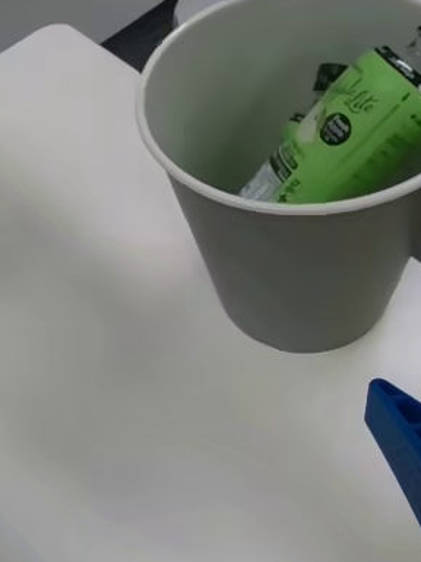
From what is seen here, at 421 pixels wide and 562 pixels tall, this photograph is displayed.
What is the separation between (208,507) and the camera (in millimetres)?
446

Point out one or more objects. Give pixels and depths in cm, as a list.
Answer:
- plastic bottle (364, 126): 33.8 cm
- gray bin (310, 268): 35.8 cm

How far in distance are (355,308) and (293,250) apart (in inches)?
4.51

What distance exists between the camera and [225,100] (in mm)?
450

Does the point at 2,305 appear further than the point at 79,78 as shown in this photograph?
No

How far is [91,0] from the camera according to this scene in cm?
177.6

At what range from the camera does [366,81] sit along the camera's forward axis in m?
0.335

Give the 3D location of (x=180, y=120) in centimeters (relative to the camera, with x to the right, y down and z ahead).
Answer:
(-2.2, -11.8, 41.7)

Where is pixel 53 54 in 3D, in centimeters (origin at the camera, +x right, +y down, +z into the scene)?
(-21.9, -31.6, 76.7)

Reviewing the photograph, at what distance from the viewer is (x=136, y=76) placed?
0.718m

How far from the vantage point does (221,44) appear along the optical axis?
0.413m

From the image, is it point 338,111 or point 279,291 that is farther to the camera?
point 279,291

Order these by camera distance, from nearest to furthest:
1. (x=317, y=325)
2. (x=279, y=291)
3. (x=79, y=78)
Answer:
(x=279, y=291) → (x=317, y=325) → (x=79, y=78)

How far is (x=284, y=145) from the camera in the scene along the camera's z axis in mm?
375

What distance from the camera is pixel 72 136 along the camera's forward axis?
2.213 ft

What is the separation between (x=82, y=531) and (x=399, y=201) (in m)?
0.335

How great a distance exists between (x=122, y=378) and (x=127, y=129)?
31.2 cm

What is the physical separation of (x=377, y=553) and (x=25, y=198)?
0.479 metres
